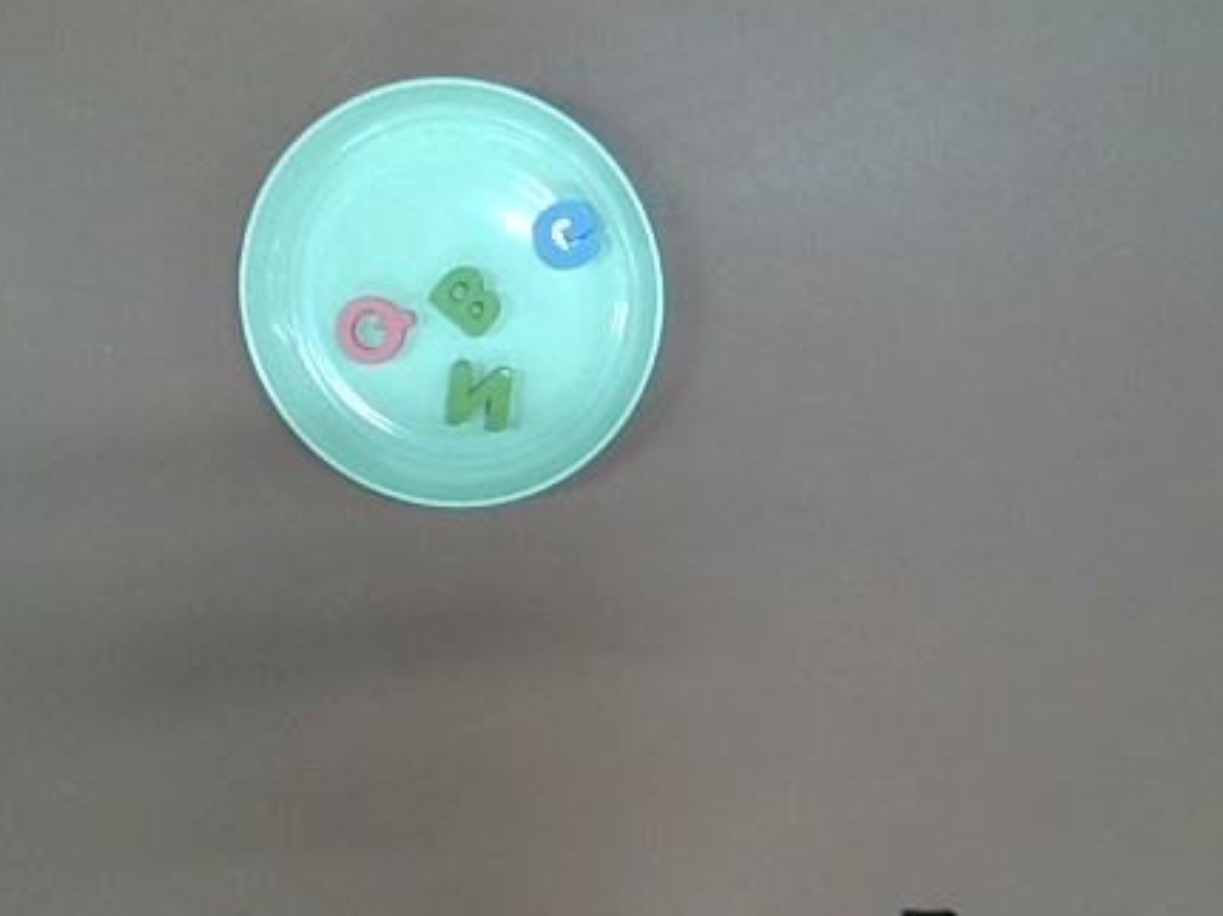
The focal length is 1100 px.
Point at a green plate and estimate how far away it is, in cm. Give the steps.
Pixel: (450, 271)
Opposite edges: (450, 81), (450, 504)
Span in pixels = 504 - 81 = 423 px
Physical span ≈ 19.7 cm
Distance = focal length * physical span / span in pixels = 1100 * 19.7 / 423 = 51.2 cm
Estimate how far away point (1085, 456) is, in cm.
56.7
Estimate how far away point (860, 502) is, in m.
0.57
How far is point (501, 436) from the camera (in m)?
0.55
